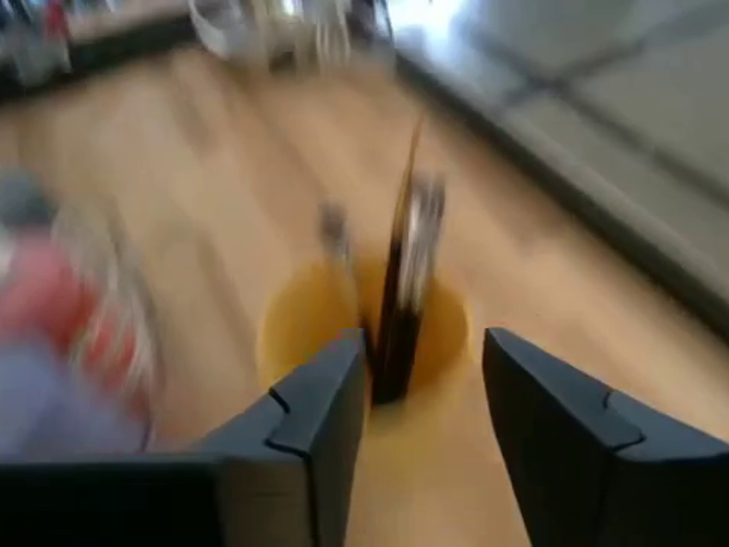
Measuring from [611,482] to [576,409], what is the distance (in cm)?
1.1

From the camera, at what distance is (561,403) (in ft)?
0.23

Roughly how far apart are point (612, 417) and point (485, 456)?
0.668ft

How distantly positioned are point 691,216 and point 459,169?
4.487ft

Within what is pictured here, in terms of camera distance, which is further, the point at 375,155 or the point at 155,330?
the point at 375,155

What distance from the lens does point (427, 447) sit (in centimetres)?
26.0

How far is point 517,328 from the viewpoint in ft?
0.97

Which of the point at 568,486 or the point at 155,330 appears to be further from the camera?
the point at 155,330

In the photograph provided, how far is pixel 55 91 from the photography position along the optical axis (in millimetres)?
538

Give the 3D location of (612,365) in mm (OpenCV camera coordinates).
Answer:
(142, 52, 274)

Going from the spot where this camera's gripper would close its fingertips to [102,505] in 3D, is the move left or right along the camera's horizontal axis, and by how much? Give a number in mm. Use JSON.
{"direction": "left", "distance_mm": 34}

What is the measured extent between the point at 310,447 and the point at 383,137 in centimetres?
39.5

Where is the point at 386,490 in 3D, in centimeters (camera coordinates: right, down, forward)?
(1.2, 10.9, 24.9)

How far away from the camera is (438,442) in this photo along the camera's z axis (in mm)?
260

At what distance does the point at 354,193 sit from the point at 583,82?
184.8cm

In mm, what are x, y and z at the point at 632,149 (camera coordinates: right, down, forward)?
(908, -418, 1612)

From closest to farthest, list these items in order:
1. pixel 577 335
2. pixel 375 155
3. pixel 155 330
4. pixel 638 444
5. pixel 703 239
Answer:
pixel 638 444, pixel 577 335, pixel 155 330, pixel 375 155, pixel 703 239

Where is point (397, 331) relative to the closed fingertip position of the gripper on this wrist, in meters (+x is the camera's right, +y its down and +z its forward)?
(-0.002, 0.007, 0.099)

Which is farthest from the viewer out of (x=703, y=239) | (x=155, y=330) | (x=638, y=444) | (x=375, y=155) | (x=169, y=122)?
(x=703, y=239)

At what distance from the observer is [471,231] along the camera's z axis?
34.8cm

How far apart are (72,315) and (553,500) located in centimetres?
16.3

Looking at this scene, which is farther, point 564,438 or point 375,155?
point 375,155

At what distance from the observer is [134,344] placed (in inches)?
7.80

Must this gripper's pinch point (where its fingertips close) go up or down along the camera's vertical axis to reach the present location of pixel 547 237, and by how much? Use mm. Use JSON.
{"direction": "up", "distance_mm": 42}

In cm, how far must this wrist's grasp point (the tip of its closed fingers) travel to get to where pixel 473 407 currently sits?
17.7

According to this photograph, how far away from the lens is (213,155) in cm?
43.8

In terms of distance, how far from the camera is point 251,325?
1.054ft
